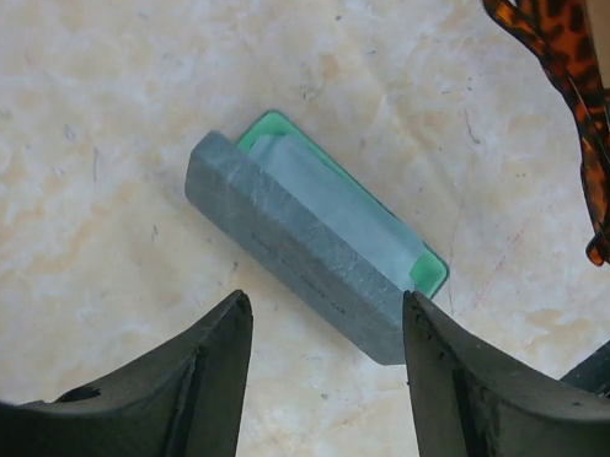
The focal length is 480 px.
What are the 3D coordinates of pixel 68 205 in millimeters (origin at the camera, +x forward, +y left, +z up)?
(297, 144, 14)

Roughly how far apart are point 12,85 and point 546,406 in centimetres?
33.9

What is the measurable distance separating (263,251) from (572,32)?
0.575 ft

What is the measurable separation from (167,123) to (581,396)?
11.48 inches

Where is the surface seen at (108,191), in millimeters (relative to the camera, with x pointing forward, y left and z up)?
(302, 121, 23)

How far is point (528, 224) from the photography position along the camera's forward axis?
1.139 feet

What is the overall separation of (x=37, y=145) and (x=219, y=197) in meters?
0.134

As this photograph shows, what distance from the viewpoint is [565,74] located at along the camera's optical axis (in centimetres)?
17.2

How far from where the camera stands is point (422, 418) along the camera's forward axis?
0.118m

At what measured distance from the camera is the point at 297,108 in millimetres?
330

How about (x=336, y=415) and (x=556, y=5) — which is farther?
(x=336, y=415)

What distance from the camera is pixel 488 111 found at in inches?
13.97

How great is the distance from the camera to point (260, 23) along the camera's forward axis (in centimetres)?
33.5

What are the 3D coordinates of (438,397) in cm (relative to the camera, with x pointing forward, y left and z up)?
(10.1, -2.9, -3.6)

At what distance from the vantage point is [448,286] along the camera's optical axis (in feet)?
1.082

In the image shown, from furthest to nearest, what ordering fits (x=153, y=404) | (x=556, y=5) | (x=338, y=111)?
(x=338, y=111) → (x=556, y=5) → (x=153, y=404)

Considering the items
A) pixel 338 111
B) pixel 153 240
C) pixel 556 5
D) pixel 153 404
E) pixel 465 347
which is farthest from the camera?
pixel 338 111

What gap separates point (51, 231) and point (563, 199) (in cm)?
35.5

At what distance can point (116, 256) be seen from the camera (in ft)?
0.975

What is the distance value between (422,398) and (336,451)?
0.687 feet

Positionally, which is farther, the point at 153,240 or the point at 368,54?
the point at 368,54

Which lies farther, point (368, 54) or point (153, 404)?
point (368, 54)

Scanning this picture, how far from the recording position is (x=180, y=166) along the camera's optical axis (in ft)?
1.022
